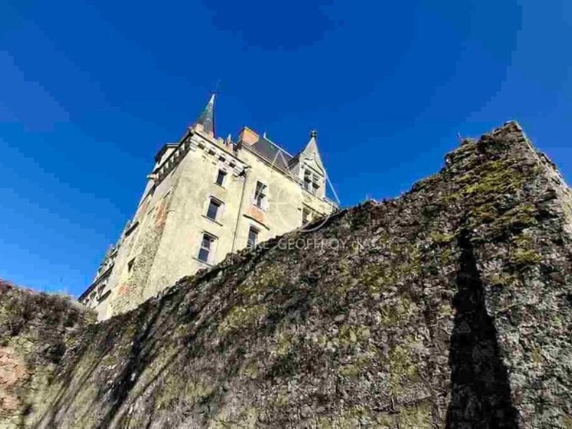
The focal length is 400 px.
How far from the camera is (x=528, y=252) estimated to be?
2610 millimetres

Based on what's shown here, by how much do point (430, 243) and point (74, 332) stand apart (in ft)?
29.0

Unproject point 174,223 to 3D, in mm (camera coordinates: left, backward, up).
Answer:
(5306, -19157, -434)

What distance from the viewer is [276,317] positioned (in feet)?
14.4

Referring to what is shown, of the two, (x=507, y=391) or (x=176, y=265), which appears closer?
(x=507, y=391)

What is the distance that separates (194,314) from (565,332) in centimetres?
457

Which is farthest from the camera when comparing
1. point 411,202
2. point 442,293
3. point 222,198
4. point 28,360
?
point 222,198

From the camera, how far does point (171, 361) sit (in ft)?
17.8

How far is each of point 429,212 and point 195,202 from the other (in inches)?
707

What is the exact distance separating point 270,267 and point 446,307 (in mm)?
2422

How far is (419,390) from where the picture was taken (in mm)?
2805

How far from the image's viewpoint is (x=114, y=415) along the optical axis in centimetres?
585

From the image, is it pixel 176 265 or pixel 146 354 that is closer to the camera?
pixel 146 354

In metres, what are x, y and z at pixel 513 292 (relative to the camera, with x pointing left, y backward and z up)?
(-1.44, -2.52, -0.50)

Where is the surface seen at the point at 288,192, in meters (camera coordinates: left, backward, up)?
(-0.12, -25.24, 1.35)

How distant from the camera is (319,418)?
10.8ft

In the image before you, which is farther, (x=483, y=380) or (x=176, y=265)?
(x=176, y=265)

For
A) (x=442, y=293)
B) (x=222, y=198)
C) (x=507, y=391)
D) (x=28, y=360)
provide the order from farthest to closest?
1. (x=222, y=198)
2. (x=28, y=360)
3. (x=442, y=293)
4. (x=507, y=391)

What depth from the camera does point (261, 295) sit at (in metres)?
4.81

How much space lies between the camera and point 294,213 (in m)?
24.8

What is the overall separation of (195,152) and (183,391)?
18.5 m

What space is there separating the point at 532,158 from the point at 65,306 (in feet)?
32.6

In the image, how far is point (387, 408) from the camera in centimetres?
292
